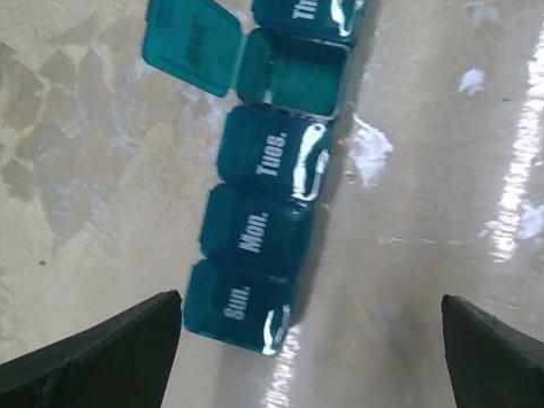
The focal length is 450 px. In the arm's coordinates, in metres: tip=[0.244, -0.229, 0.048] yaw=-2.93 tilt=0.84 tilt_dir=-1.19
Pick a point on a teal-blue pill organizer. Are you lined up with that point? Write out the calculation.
Teal-blue pill organizer: at (196, 40)
Spot straight below the gripper: (330, 292)
Offset right in the picture ≈ -0.035 m
Offset up in the picture ≈ 0.086 m
Picture right, in the arm's axes = (cos(yaw), sin(yaw)) = (cos(-2.93), sin(-2.93)) = (-0.978, -0.210)
Picture up, in the arm's axes = (-sin(yaw), cos(yaw)) = (0.210, -0.978)
Move = offset right · picture right + offset up · picture up = -0.035 · (-0.978, -0.210) + 0.086 · (0.210, -0.978) = (0.052, -0.077) m
Goal = tip + move = (0.244, -0.229) + (0.052, -0.077) = (0.296, -0.306) m
Length of the move = √(0.052² + (-0.077)²) = 0.093 m
Lined up (within 0.02 m)? 0.093 ≥ 0.02, so no
